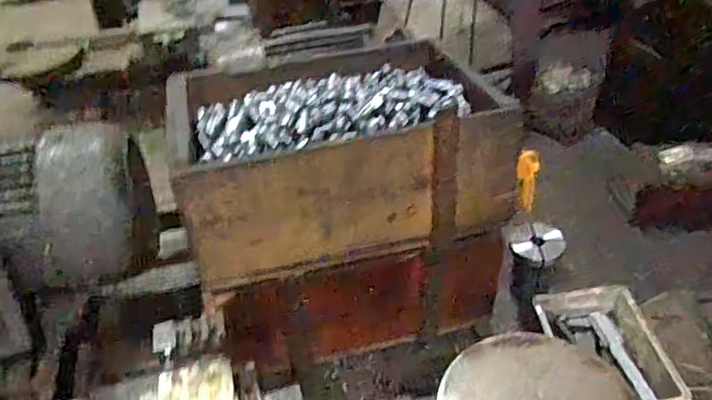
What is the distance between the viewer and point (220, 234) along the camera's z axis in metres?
0.572

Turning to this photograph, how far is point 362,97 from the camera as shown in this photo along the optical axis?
62.1 cm

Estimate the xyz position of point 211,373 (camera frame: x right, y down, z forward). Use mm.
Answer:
(-138, 166, 545)

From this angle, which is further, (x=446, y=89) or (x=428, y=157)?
(x=446, y=89)

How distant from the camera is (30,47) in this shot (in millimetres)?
1213

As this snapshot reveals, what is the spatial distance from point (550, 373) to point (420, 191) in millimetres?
223

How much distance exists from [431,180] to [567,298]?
29.0 cm

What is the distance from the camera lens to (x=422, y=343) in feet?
2.407

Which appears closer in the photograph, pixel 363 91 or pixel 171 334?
pixel 171 334

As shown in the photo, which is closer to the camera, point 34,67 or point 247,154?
point 247,154

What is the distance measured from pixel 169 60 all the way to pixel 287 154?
0.635 metres

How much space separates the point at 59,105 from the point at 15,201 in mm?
683

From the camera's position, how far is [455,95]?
2.201ft

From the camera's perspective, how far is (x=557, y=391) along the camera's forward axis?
21.04 inches

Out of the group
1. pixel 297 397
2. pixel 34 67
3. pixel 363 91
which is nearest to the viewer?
pixel 297 397

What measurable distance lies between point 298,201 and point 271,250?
0.059 meters

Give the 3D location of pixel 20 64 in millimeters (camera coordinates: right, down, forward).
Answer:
(-690, -278, 1179)

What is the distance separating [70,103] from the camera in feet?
4.002

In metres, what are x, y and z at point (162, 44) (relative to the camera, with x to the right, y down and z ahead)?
(-0.365, -0.294, 1.082)

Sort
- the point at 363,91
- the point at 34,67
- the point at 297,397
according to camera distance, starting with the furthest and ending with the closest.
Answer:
the point at 34,67 > the point at 363,91 > the point at 297,397

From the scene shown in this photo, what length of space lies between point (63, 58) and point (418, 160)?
3.108 feet

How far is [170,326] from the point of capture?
575mm

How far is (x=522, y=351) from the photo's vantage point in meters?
0.577
